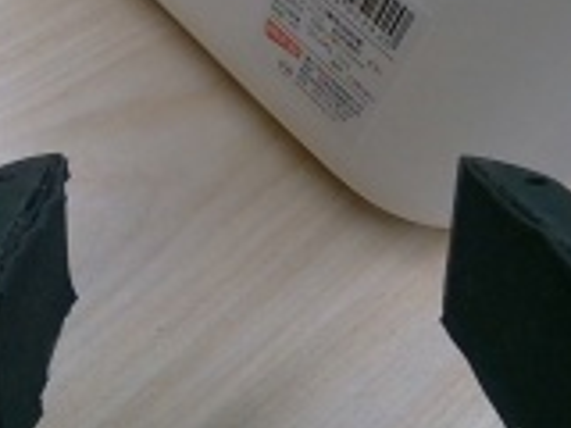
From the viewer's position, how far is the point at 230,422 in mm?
151

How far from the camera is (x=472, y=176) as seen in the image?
0.098 metres

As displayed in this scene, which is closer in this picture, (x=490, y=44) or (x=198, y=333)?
(x=490, y=44)

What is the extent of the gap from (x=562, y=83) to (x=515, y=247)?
0.045 m

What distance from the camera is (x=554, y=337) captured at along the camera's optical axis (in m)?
0.082

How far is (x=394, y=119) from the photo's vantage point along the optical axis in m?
0.144

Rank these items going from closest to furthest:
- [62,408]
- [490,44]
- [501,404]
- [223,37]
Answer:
[501,404] → [490,44] → [62,408] → [223,37]

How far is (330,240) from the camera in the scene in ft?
0.576

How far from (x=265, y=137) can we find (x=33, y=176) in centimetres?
9.7

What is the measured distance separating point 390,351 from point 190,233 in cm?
4.9

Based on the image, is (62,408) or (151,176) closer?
(62,408)

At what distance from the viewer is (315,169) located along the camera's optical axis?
0.601 ft

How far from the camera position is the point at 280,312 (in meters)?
0.164

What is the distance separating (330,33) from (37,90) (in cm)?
7.4

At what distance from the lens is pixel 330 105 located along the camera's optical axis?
0.502 feet

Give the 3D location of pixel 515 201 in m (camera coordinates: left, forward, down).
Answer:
(-0.026, 0.091, -0.002)

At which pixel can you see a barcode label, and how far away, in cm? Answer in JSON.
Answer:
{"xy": [340, 23], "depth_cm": 13.7}

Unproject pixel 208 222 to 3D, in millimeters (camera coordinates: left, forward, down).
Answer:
(17, 170, 2)
